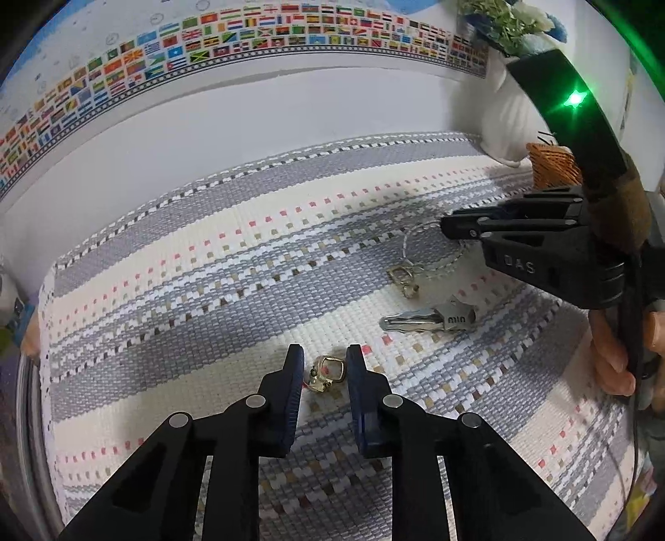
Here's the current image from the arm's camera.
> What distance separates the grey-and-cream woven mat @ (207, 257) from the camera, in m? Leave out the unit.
0.172
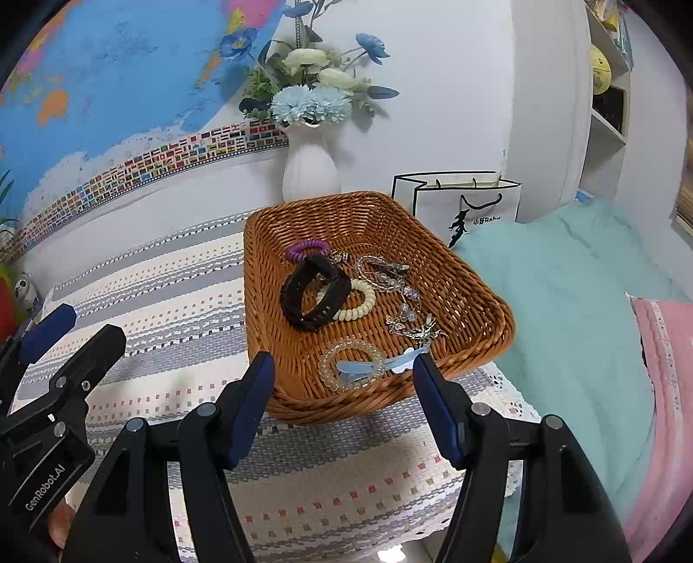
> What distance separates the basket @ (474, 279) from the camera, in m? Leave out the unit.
0.210
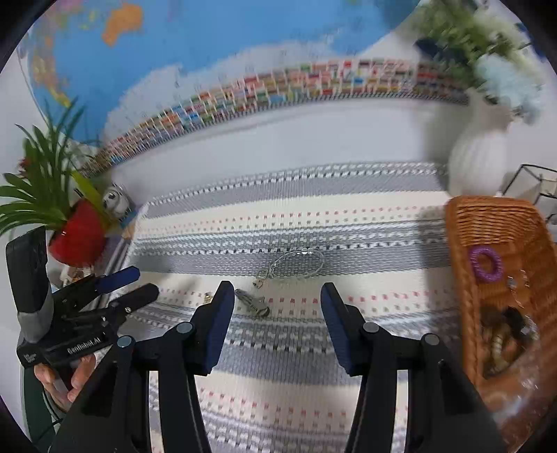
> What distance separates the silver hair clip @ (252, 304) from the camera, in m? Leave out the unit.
0.237
